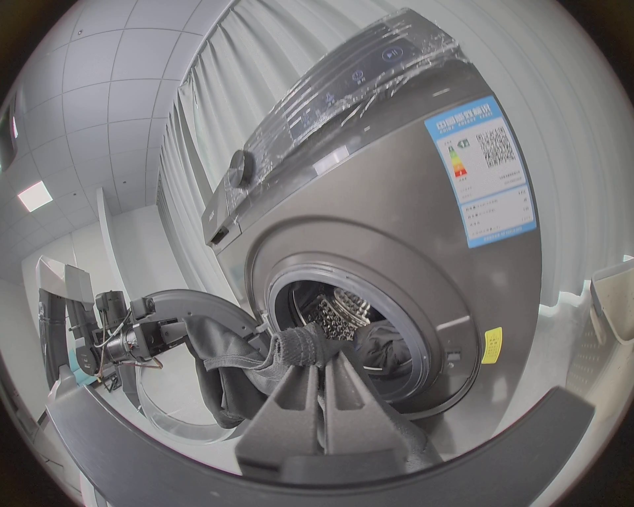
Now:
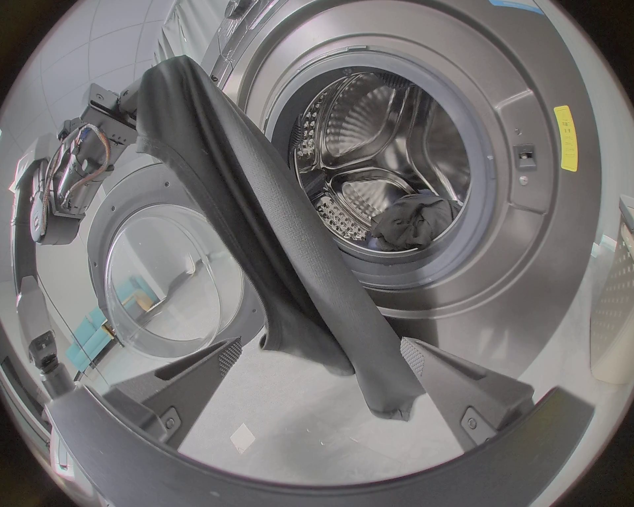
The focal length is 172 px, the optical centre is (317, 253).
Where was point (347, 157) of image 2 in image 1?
hidden
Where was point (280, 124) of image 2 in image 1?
[282, 289]
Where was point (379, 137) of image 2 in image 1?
hidden
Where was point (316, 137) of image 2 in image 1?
hidden
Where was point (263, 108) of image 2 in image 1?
[267, 271]
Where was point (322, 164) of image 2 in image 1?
hidden
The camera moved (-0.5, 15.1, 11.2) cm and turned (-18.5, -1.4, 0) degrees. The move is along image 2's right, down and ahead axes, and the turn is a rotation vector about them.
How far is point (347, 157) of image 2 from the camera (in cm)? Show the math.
Same point in image 1: hidden, so can't triangulate
Depth by eye ≈ 46.3 cm
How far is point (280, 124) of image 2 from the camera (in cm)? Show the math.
Same point in image 1: (282, 289)
Lens distortion: too large to triangulate
Depth by eye ≈ 21.0 cm
